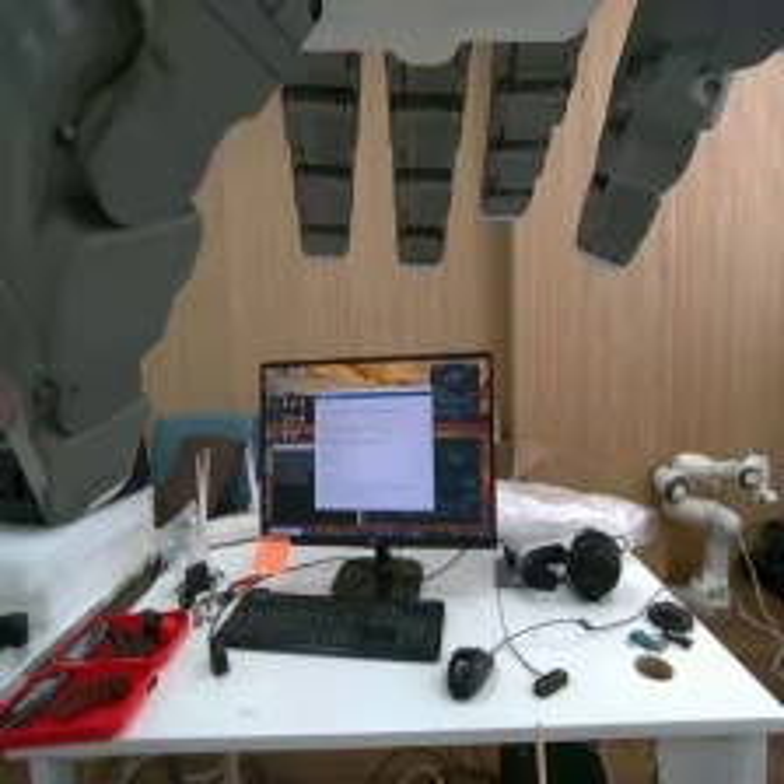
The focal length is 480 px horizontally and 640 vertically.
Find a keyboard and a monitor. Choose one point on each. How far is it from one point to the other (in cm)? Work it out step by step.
Keyboard: at (334, 628), depth ~ 91.9 cm
Monitor: at (376, 456), depth ~ 106.7 cm
Difference across the image ~ 24.5 cm
Depth difference = 106.7 - 91.9 = 14.8 cm
Straight-line distance = sqrt(difference across the image**2 + depth difference**2) = sqrt(24.5**2 + 14.8**2) = 28.6 cm
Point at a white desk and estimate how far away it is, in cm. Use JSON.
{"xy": [523, 705], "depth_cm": 74.1}
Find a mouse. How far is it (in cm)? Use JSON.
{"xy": [470, 673], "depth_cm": 76.7}
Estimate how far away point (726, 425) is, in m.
2.569
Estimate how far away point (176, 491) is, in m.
2.229
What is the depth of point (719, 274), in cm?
251.9
